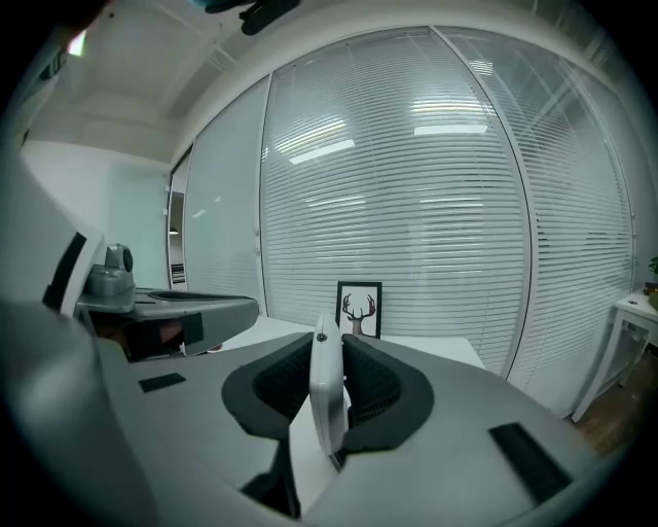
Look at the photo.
Query: Please identify which of pixel (254, 138) and pixel (460, 304) is nearest the camera.
Result: Pixel (460, 304)
Query: How far off is pixel (358, 316) from whoever took this picture? Roughly is fine.
Result: 0.50 m
Query: Could you figure out which of pixel (447, 341) and pixel (331, 389) is farther away?
Result: Pixel (447, 341)
Query: What is the distance between the camera and pixel (378, 237)? Roughly is fine.
Result: 0.51 m
Query: I'm wondering how far pixel (358, 316) is from pixel (460, 304). Roughly is fine.
Result: 0.34 m
Query: Estimate how far from the lens pixel (410, 227) is. Roughly is fine.
Result: 0.47 m
Query: Not the pixel distance, the real one: how far is pixel (254, 138) from pixel (331, 389)? Roughly is fine.
Result: 1.11 m
